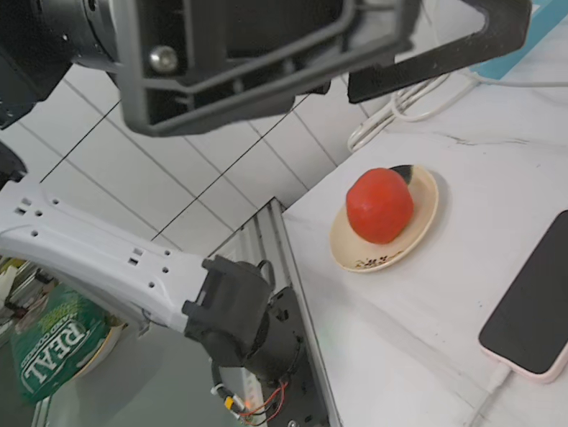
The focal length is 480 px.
<question>What width must the gripper clear to close on the red ball? (Unit: centimeters)</question>
<answer>7.3 centimeters</answer>
<question>Give me the range from the camera to the green bag. (Unit: centimeters)</question>
<answer>79.2 centimeters</answer>
<question>Give me the depth of the plate. (Unit: centimeters)</question>
<answer>58.8 centimeters</answer>
